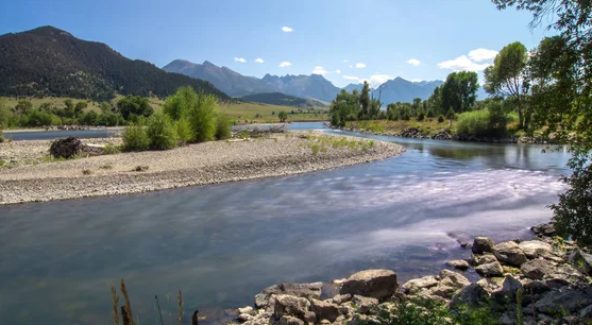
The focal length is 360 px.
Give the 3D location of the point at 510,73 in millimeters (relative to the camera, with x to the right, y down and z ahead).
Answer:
(28069, -11631, 47908)

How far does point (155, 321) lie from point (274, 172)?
18634mm

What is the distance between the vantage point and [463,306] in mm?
5706

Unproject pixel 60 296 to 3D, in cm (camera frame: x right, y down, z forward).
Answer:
(-576, 328, 871)

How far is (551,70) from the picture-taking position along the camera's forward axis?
7549 millimetres

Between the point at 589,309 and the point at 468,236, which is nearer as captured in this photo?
the point at 589,309

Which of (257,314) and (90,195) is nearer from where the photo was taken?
(257,314)

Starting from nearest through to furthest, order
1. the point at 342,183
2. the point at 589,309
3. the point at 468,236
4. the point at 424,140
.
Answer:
1. the point at 589,309
2. the point at 468,236
3. the point at 342,183
4. the point at 424,140

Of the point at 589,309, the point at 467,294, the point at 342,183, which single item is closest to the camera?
the point at 589,309

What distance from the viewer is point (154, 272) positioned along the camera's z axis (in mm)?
10110

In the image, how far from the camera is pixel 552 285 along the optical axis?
767 centimetres

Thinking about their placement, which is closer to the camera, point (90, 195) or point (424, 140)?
point (90, 195)

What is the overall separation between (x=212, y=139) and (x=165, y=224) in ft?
98.0

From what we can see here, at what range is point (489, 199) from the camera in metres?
18.6

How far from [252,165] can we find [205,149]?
370 inches

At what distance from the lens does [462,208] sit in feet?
55.5

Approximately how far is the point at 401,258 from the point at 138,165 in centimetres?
2029

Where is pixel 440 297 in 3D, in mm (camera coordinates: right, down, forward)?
(3029, 2841, 7688)

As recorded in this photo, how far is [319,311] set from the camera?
7.02m

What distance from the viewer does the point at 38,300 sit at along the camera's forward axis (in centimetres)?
858

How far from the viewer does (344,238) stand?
42.5 ft

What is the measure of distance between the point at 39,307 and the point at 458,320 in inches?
349

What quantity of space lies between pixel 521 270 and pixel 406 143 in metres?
44.0
